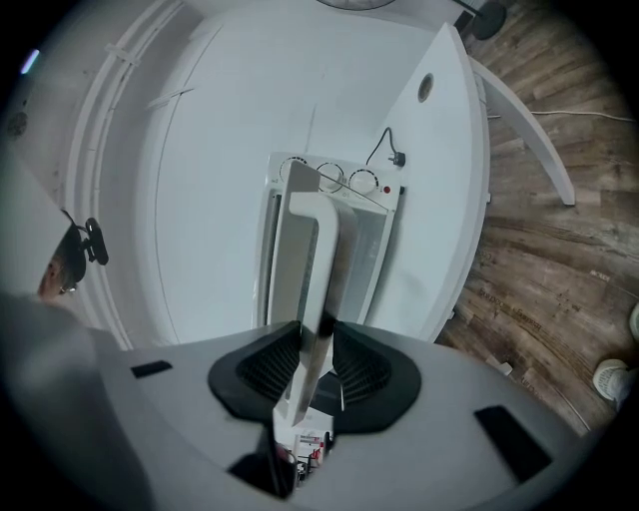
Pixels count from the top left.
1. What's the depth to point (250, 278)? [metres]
0.804 m
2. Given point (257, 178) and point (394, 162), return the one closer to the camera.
Point (394, 162)
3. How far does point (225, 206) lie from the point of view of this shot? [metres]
0.710 m
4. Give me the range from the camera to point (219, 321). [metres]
0.909 m
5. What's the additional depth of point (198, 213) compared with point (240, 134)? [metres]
0.117 m
